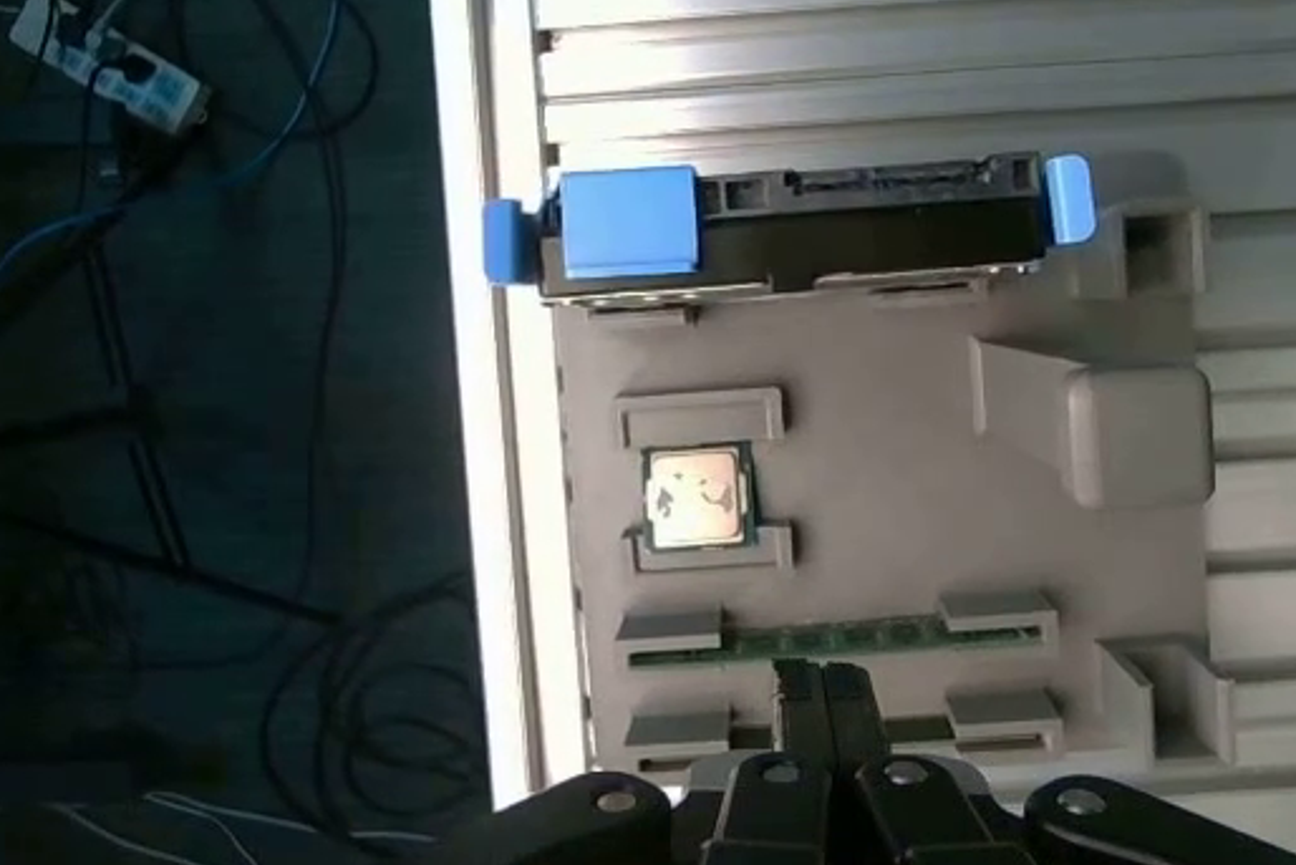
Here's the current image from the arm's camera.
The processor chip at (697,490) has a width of 3 cm.
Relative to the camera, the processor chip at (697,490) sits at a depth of 34 cm.
